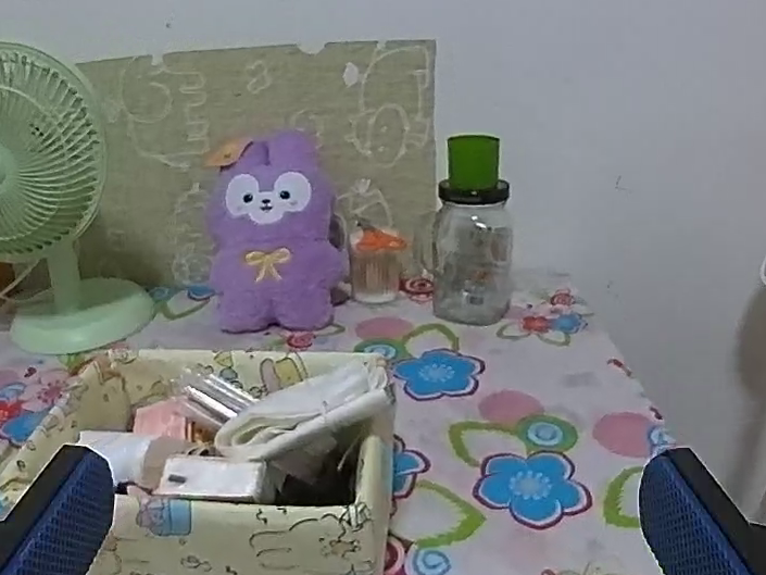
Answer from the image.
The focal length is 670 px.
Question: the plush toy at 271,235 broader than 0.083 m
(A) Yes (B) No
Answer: A

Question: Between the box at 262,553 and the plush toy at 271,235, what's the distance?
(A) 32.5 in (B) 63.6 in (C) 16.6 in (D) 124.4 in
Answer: C

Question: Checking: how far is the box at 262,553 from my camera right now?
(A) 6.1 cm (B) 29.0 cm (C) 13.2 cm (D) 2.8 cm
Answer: B

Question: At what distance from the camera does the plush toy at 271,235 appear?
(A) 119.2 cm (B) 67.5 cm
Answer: B

